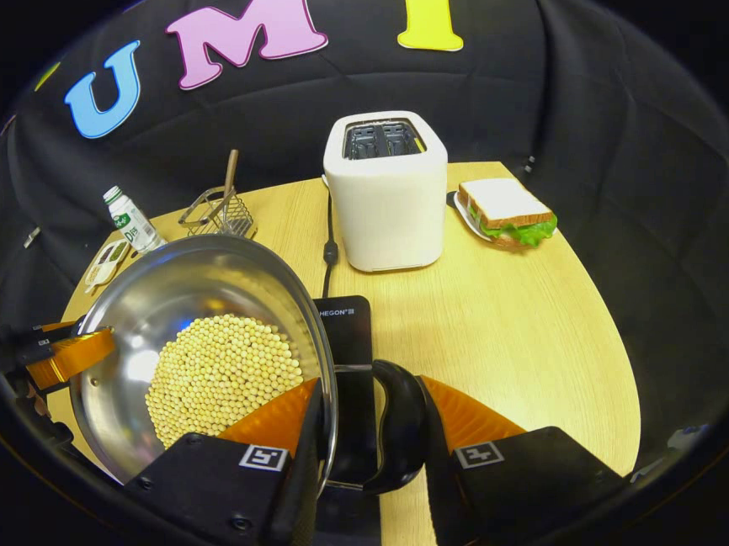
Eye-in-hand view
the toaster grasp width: 0.114 metres.
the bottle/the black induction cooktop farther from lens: The bottle.
